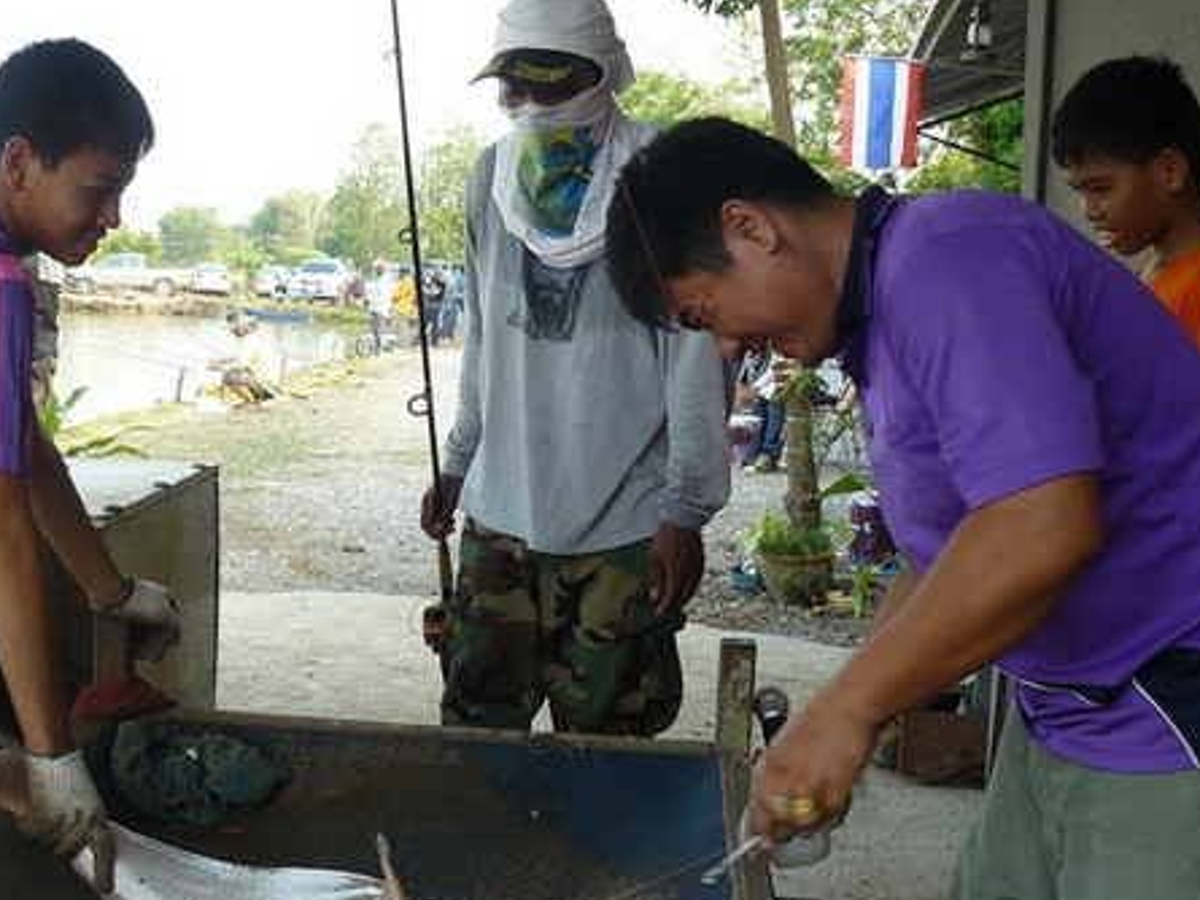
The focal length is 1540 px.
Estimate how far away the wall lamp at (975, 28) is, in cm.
804.7
